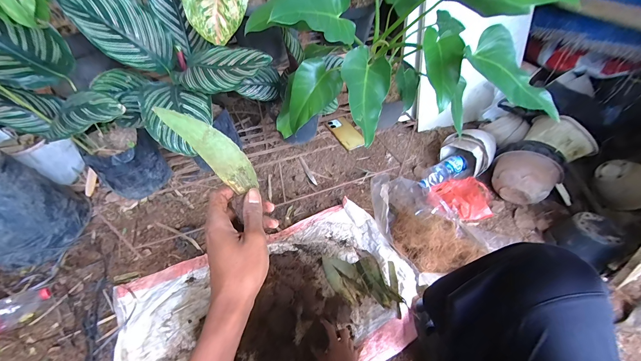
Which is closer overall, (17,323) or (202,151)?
(202,151)

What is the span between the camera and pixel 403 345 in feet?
2.32

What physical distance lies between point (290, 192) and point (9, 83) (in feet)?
2.63

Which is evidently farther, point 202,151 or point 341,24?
point 341,24

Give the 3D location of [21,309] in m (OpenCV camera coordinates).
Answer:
(-0.902, 0.388, 0.815)

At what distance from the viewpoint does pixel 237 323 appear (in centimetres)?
23.8

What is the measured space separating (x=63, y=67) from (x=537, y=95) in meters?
0.90

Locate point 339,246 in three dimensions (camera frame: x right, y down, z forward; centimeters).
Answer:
(6.6, 22.9, 93.3)

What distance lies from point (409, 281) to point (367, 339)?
0.21 meters

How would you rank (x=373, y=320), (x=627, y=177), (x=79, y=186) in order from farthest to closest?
(x=79, y=186) → (x=627, y=177) → (x=373, y=320)

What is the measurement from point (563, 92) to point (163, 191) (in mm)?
1792

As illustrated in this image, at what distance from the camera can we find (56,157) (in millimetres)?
1147

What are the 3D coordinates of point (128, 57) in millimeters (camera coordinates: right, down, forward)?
(-407, -261, 573)

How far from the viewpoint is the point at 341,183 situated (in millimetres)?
1158

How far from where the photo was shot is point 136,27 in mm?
573

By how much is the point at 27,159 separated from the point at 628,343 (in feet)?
6.65

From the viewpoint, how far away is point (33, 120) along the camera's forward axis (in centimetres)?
57.4

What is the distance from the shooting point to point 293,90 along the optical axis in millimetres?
635

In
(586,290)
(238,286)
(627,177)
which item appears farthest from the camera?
(627,177)

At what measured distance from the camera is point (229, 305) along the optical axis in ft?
0.79

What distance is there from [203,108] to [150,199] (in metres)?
0.75

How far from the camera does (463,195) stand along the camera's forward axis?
1.07m
